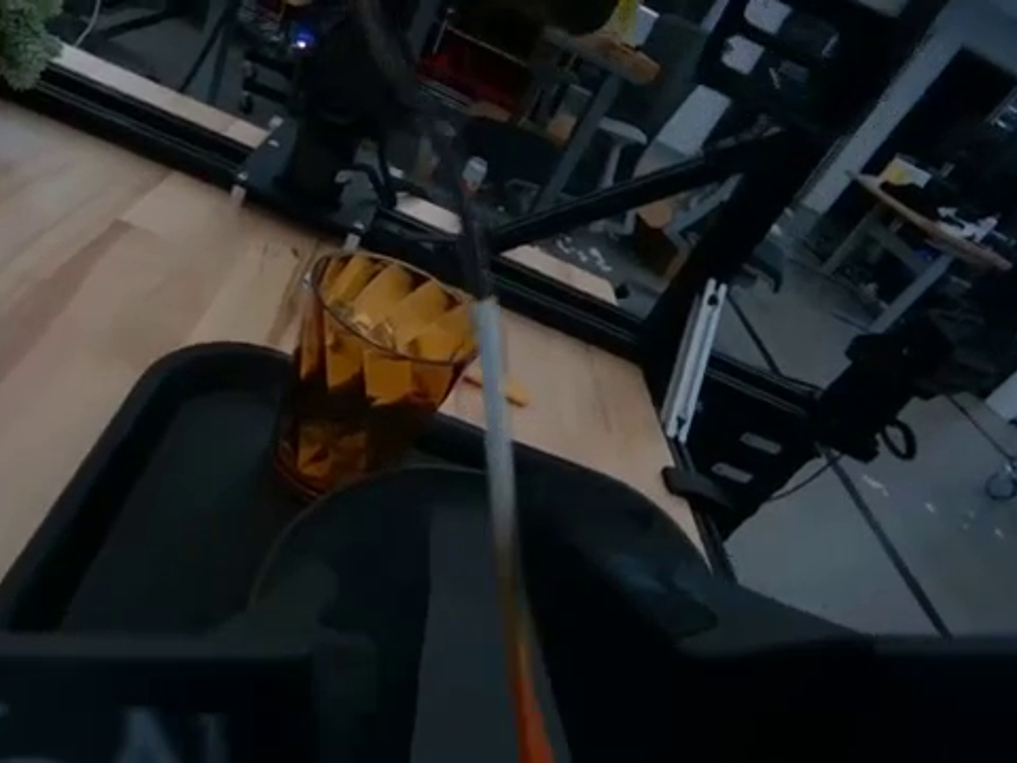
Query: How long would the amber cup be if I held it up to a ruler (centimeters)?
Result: 11.5
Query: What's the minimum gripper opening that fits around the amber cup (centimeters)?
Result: 7.4
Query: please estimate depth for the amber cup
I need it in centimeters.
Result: 29.6
